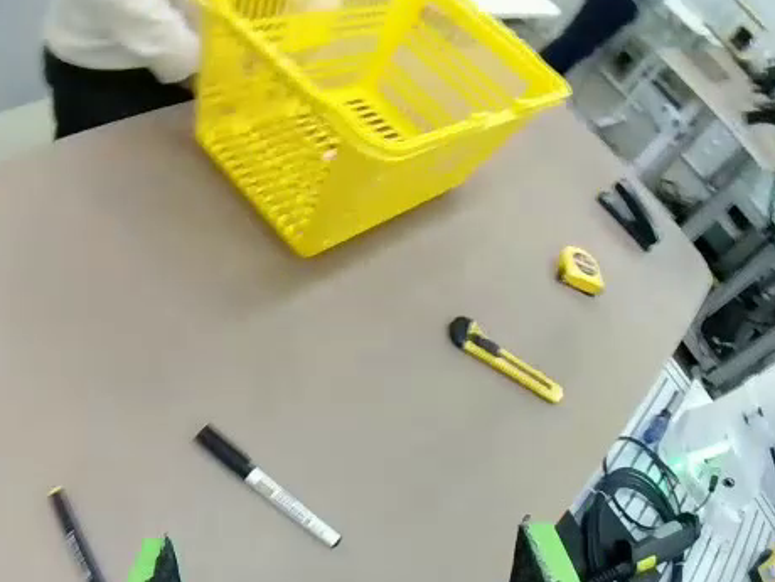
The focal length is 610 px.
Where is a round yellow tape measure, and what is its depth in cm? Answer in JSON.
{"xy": [578, 270], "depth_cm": 72.0}
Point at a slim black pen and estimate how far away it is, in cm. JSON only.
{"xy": [81, 547], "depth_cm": 38.4}
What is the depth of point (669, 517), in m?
0.803
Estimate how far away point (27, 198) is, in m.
0.505
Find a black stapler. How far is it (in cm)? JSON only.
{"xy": [630, 215], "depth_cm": 86.1}
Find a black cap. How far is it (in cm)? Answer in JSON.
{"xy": [224, 449], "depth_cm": 45.6}
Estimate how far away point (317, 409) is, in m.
0.514
